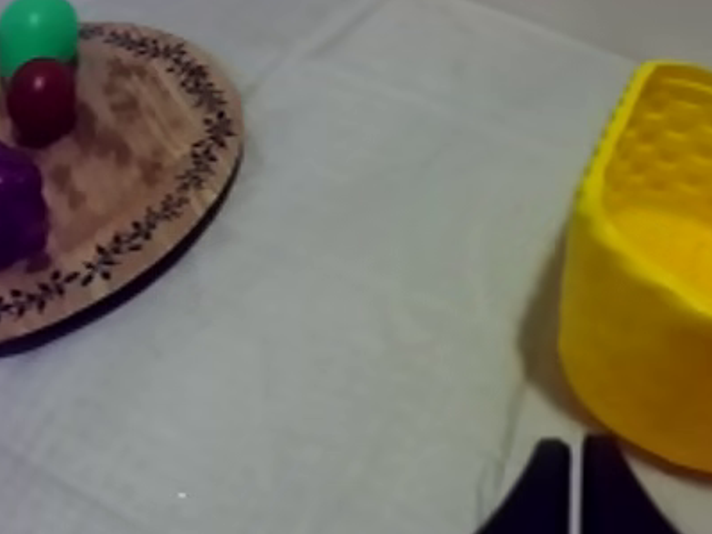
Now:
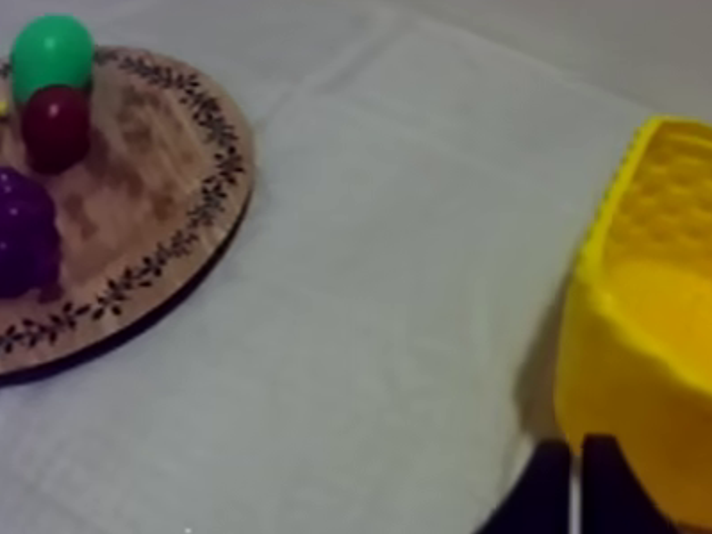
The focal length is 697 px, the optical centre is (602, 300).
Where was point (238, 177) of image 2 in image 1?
[228, 141]
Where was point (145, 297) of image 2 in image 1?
[134, 261]
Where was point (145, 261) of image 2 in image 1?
[134, 226]
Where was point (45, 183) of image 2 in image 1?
[32, 155]
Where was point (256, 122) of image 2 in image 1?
[245, 87]
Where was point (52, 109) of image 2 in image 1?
[38, 83]
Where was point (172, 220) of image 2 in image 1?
[161, 185]
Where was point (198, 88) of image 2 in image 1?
[186, 56]
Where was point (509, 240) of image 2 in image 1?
[505, 192]
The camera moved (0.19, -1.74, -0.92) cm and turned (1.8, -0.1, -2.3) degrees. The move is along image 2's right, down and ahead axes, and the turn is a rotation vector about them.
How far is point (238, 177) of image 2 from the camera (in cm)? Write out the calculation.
Match in image 1: (228, 141)
Lens distortion: too large to triangulate
Depth by eye: about 36.7 cm
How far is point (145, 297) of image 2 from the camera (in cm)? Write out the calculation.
Match in image 1: (134, 261)
Lens distortion: too large to triangulate
Depth by eye: about 29.1 cm
